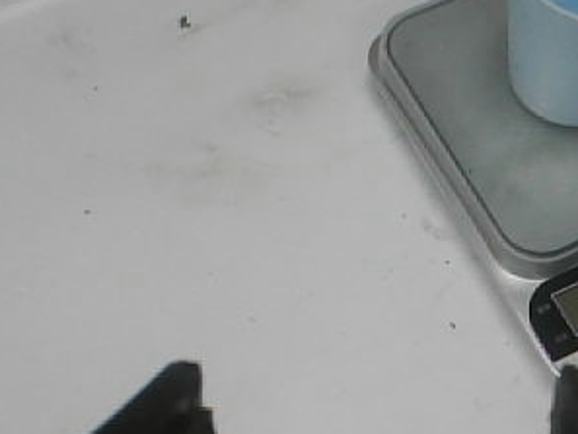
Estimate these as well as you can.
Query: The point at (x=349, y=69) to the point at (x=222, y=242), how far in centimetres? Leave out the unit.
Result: 11.4
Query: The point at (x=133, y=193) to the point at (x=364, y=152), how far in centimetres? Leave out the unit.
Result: 11.0
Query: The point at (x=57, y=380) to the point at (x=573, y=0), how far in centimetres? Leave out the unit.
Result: 26.8
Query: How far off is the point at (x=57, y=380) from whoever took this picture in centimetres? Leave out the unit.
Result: 41.4
